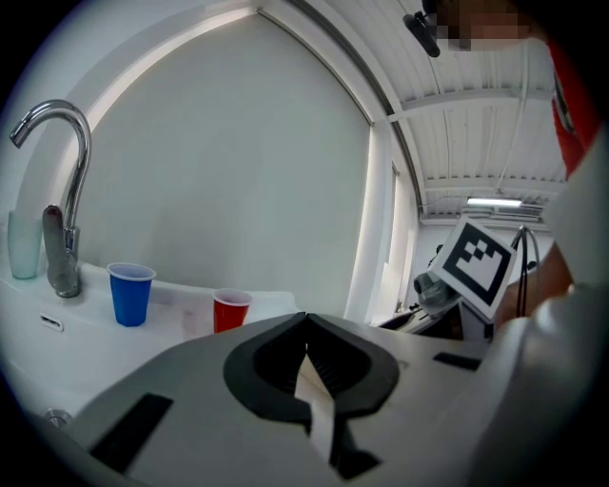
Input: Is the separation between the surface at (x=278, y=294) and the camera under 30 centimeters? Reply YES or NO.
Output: NO
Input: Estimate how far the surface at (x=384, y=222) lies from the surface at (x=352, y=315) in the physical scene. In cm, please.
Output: 81.2 centimeters
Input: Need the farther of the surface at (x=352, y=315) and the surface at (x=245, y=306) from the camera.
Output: The surface at (x=352, y=315)
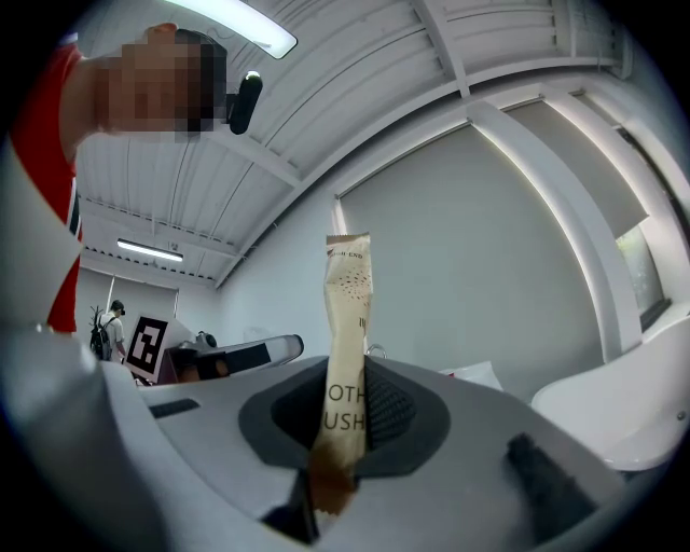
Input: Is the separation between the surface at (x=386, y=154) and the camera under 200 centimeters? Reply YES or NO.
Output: YES
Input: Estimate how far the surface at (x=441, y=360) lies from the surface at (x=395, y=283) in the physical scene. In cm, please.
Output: 61.0 centimeters
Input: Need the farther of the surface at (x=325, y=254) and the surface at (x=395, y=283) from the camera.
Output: The surface at (x=325, y=254)
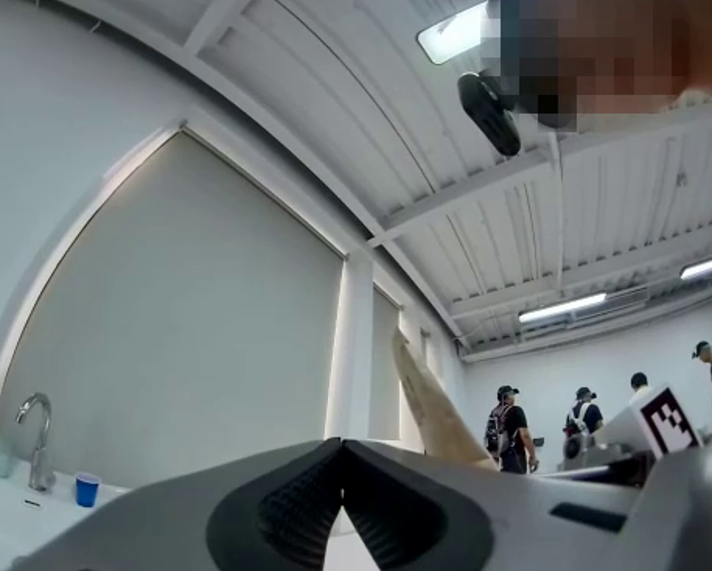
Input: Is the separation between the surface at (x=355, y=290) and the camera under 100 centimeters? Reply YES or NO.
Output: NO
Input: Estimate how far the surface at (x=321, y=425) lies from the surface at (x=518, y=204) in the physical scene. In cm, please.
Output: 245.0 centimeters
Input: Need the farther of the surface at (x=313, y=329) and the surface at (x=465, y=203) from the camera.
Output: The surface at (x=465, y=203)
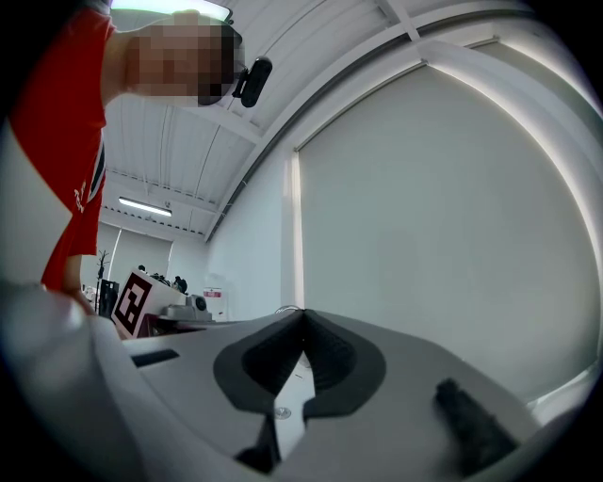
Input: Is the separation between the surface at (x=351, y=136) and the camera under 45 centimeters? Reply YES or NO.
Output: NO
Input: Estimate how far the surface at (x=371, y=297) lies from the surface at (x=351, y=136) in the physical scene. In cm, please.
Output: 110.9 centimeters
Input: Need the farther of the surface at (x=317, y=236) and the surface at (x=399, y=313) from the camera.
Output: The surface at (x=317, y=236)
